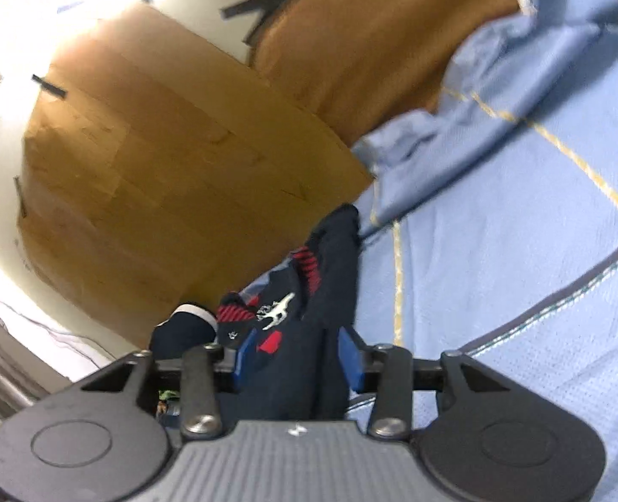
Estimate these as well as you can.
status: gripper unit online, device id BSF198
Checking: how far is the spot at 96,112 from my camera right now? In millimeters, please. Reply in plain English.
Looks like 358 mm.
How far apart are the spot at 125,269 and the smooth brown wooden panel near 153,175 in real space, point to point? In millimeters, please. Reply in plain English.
It comes to 224 mm.
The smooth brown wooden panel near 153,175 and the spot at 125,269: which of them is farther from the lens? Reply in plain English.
The spot at 125,269 lies farther out.
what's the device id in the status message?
the device id is BSF198.
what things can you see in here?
there's a light blue fabric cover, some dark clothing with red and white designs, brown boards taped up behind, some thin cables and a black and grey gripper.
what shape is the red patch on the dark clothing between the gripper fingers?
it's shaped like a heart.
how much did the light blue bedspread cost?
can't tell from a photo
